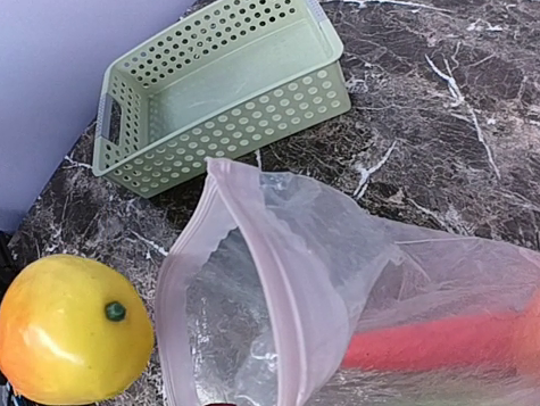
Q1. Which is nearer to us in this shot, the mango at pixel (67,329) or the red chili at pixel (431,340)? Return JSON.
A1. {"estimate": "mango"}

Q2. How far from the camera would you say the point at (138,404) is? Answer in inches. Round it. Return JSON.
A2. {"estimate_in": 14}

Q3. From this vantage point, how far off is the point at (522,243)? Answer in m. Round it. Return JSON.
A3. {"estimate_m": 0.28}

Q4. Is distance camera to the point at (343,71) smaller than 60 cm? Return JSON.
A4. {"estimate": true}

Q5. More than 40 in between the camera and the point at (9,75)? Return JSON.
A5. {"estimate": false}

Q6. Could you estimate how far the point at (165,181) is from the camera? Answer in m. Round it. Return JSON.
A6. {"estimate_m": 0.44}

